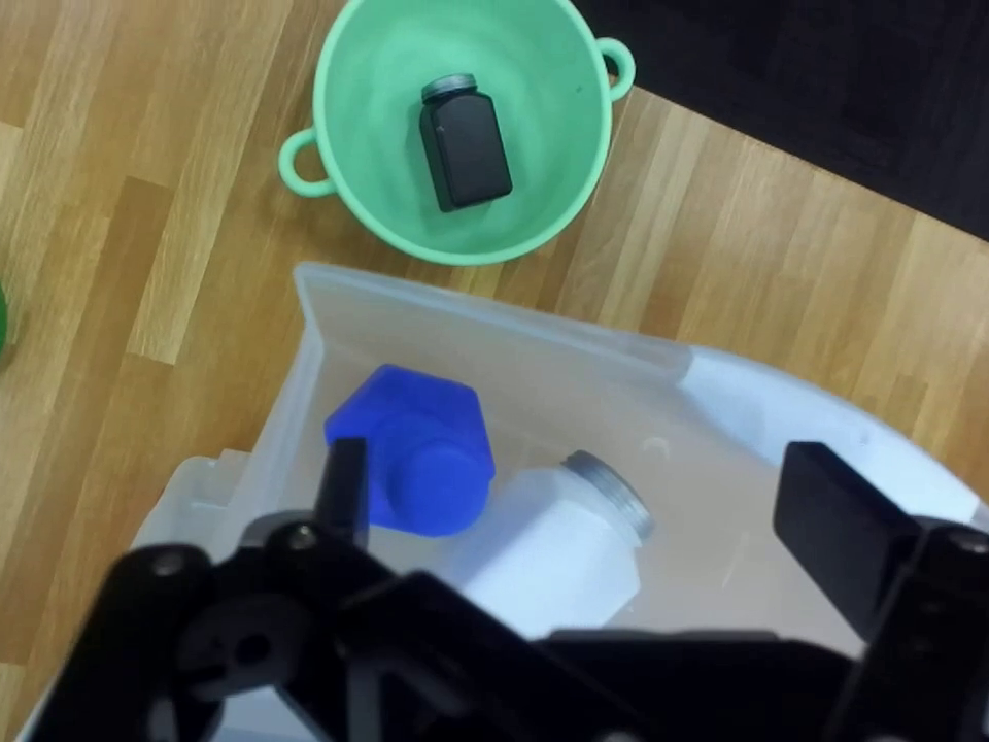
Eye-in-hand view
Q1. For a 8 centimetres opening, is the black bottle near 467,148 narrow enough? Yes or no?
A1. Yes.

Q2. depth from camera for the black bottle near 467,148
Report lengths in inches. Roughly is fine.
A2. 16 inches.

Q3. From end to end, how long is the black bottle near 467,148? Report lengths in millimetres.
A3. 69 millimetres.

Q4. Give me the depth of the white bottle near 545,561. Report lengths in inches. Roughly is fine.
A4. 8 inches.

